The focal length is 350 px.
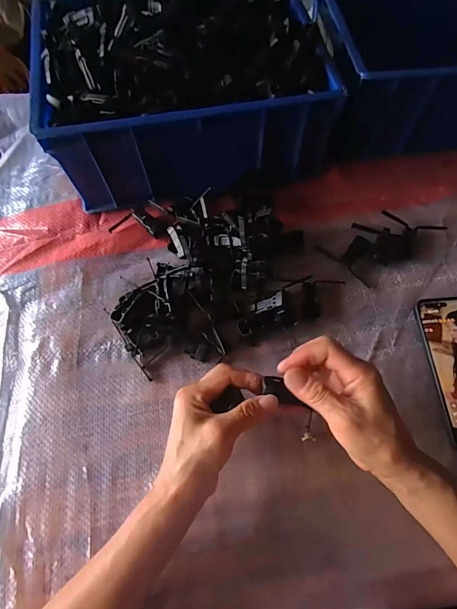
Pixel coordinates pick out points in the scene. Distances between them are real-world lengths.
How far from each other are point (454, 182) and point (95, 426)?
0.56 meters

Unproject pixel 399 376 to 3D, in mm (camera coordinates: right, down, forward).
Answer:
(190, 80, 371)

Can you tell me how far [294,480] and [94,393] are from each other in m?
0.22

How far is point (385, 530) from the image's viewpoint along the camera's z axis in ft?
1.01

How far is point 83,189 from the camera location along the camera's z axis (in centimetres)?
44.5

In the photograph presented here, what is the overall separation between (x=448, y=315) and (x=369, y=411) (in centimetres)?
20.9

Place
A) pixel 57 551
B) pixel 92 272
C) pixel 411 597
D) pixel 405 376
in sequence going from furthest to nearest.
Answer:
pixel 92 272, pixel 405 376, pixel 57 551, pixel 411 597

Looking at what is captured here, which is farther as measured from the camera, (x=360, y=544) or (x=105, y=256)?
(x=105, y=256)

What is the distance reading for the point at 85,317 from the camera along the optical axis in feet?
1.36

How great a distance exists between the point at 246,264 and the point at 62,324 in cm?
22.0

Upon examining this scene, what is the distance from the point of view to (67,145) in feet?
1.25

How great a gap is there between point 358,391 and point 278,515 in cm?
15.2

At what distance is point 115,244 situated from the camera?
45.0 centimetres

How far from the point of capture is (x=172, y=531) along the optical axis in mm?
263

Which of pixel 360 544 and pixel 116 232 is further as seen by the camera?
pixel 116 232

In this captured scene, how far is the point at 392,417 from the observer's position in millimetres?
251

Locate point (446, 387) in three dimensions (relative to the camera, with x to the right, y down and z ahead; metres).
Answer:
(0.232, 0.088, 0.352)

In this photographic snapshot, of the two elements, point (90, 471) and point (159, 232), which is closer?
point (90, 471)

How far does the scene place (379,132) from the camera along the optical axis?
1.535 feet

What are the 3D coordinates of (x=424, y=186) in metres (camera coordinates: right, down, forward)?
(0.278, -0.167, 0.478)

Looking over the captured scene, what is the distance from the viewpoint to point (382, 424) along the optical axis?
0.806 feet

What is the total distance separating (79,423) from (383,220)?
42.9 centimetres

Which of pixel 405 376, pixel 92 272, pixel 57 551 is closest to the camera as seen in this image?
pixel 57 551
